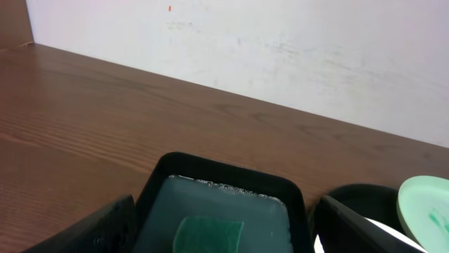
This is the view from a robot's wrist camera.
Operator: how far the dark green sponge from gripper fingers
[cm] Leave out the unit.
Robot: 15.7
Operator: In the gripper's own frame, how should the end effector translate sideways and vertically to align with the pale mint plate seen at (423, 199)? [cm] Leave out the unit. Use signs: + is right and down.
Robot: (31.5, 18.9)
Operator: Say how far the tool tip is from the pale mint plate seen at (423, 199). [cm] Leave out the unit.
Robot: 42.0
